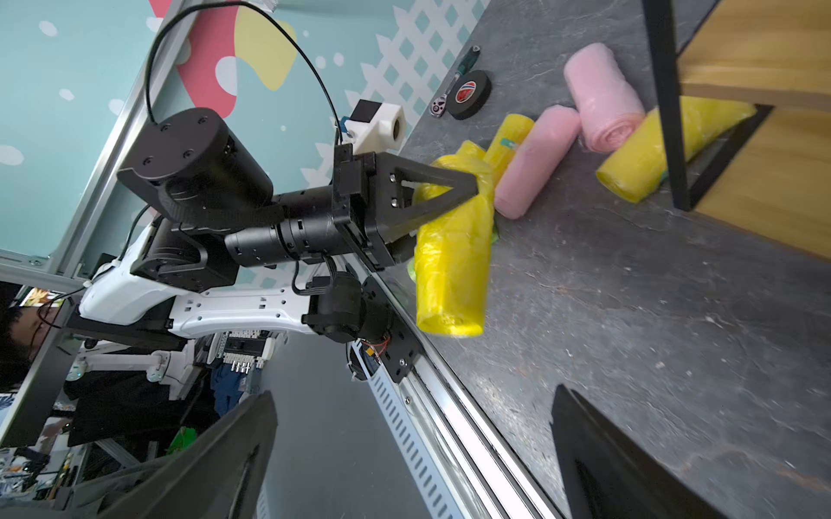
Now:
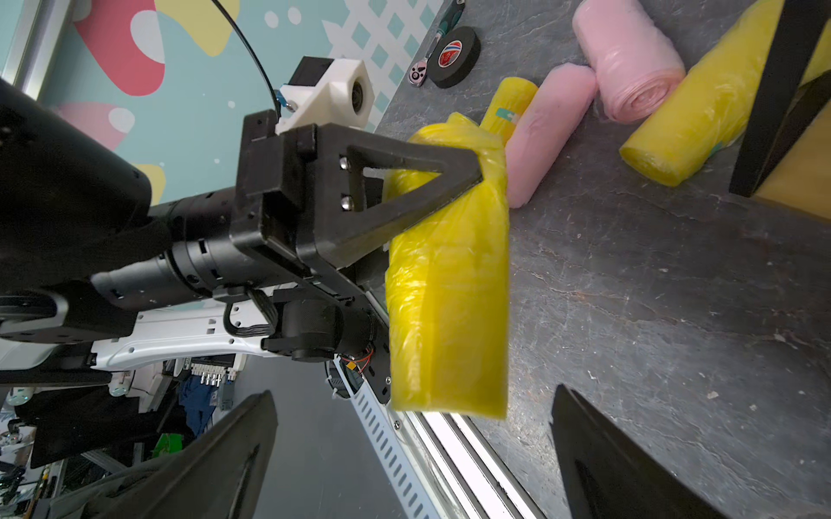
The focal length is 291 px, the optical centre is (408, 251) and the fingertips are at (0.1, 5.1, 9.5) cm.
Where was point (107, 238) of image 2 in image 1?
[251, 209]
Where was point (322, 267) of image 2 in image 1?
[376, 241]
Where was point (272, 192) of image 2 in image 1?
[355, 194]
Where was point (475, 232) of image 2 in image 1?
[471, 224]
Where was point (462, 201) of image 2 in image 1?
[465, 205]
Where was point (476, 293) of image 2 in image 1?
[470, 259]
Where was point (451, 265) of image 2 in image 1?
[456, 242]
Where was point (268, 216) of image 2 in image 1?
[351, 207]
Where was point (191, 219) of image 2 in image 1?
[292, 207]
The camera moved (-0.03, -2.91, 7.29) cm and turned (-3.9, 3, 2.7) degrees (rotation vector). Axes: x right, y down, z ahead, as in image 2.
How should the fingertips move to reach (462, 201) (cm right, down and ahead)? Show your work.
Match in image 1: (465, 205)
Lens distortion: small, but non-square pixels can throw off triangulation
Estimated depth: about 13.1 cm
Right of the camera: about 2.4 cm
Down from the camera: about -2.1 cm
From the fingertips = (right, down, depth) - fingertips = (2.4, -2.1, 13.1) - (0.1, 5.1, 9.5) = (2.3, -7.2, 3.6) cm
Is that point where the fingertips would close? no
